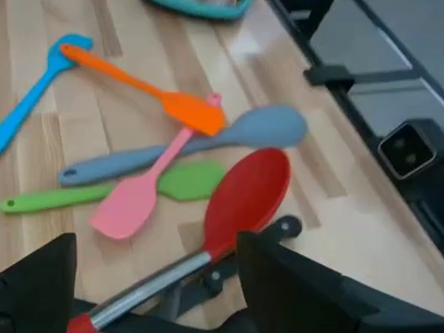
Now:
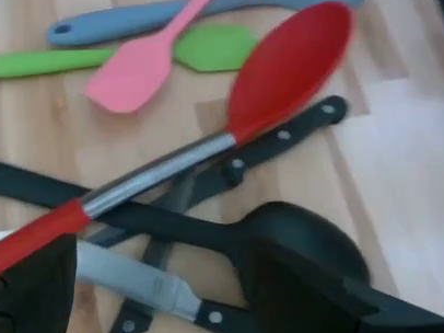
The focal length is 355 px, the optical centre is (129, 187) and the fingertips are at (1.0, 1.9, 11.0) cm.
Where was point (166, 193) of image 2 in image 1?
[157, 304]
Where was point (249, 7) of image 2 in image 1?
[216, 146]
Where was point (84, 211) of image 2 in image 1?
[92, 324]
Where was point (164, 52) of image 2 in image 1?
[151, 186]
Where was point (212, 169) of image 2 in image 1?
[194, 282]
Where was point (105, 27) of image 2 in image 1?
[104, 169]
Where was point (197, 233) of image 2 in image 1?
out of view
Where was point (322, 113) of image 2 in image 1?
[280, 229]
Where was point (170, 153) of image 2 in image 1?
[159, 270]
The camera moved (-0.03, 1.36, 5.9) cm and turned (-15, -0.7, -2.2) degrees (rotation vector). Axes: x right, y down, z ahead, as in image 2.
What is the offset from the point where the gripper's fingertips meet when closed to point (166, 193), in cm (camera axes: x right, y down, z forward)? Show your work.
Match in image 1: (157, 304)
Lens distortion: small
Without the rotation = (157, 304) rotated by (15, 0.7, 2.2) degrees = (157, 208)
Parallax in y = 208 - 193 = 15 px
Pixels from centre = 208 - 187 = 21 px
Depth = (focal length × move down - pixels from centre × move ahead) / parallax = (355 × 1.36 - 21 × 5.9) / 15 = (482.8 - 123.9) / 15 = 358.9 / 15 = 23.9 cm
Right of the camera = (x - centre x) × depth / focal length = (166 - 129) × 23.9 / 355 = 2.5 cm
Down from the camera = (y - centre y) × depth / focal length = (193 - 187) × 23.9 / 355 = 0.4 cm
Offset = (right, down, depth) - fingertips = (2.5, 0.4, 23.9) - (1.0, 1.9, 11.0) = (1.5, -1.5, 12.9) cm
Between the fingers? no
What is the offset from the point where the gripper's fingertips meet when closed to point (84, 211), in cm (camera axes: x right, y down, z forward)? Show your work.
Match in image 1: (92, 324)
Lens distortion: small
Without the rotation = (92, 324) rotated by (15, 0.7, 2.2) degrees = (95, 224)
Parallax in y = 224 - 211 = 13 px
Pixels from centre = 224 - 187 = 37 px
Depth = (focal length × move down - pixels from centre × move ahead) / parallax = (355 × 1.36 - 37 × 5.9) / 13 = (482.8 - 218.3) / 13 = 264.5 / 13 = 20.3 cm
Right of the camera = (x - centre x) × depth / focal length = (84 - 129) × 20.3 / 355 = -2.6 cm
Down from the camera = (y - centre y) × depth / focal length = (211 - 187) × 20.3 / 355 = 1.4 cm
Offset = (right, down, depth) - fingertips = (-2.6, 1.4, 20.3) - (1.0, 1.9, 11.0) = (-3.6, -0.5, 9.3) cm
Between the fingers? no
